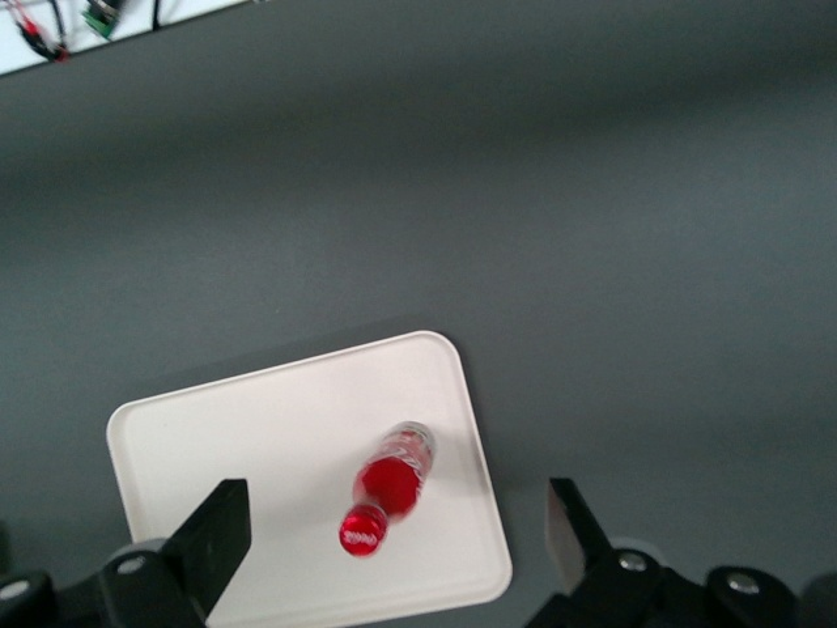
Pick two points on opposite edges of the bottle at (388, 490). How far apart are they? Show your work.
Physical size ≈ 4.8 cm
Edges: (360, 470), (412, 507)
Size in the image = √((412 - 360)² + (507 - 470)²) = 64 px
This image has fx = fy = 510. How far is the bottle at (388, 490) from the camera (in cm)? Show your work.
Distance = focal length · physical size / size in the image = 510 · 4.8 / 64 = 38.2 cm
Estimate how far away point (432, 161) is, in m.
0.48
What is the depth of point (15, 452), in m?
0.53
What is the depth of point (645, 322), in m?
0.46
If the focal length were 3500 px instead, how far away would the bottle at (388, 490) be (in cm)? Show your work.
Distance = focal length · physical size / size in the image = 3500 · 4.8 / 64 = 262.5 cm
